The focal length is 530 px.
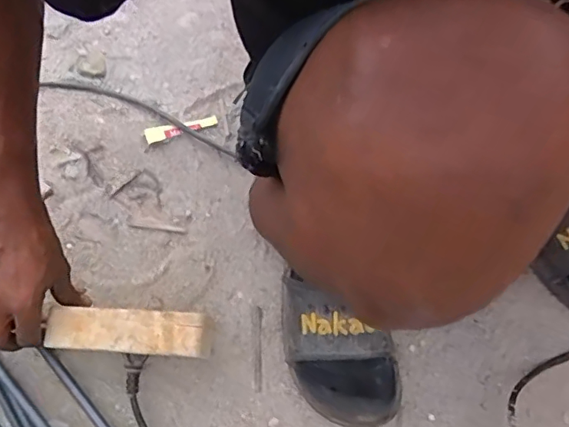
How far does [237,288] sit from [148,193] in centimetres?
16.6

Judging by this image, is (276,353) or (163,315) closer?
(163,315)

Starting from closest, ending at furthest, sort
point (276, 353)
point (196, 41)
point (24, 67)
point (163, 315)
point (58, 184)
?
point (24, 67) → point (163, 315) → point (276, 353) → point (58, 184) → point (196, 41)

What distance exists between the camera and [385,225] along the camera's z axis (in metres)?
0.168

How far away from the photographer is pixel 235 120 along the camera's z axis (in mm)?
702

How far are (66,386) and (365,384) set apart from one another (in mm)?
297

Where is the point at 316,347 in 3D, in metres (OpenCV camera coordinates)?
(0.031, 0.131, 0.518)

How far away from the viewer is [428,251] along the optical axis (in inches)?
6.64

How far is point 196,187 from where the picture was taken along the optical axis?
65.3 cm

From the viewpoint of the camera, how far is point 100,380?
1.761 ft

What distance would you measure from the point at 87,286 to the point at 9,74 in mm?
259

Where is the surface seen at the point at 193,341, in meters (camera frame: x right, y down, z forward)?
(-0.085, 0.120, 0.498)

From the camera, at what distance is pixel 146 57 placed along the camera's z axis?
73.8cm

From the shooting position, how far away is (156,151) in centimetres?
67.1

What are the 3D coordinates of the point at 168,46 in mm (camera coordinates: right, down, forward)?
(-164, -236, 750)

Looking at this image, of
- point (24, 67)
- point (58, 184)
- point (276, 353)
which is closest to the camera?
point (24, 67)

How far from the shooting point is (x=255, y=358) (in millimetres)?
557

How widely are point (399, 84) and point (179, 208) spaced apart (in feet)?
1.659

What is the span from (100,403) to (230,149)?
0.331 meters

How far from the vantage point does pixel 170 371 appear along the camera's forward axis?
54.8cm

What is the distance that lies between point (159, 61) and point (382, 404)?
0.528 meters

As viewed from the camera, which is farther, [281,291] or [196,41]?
[196,41]

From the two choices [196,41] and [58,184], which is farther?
[196,41]
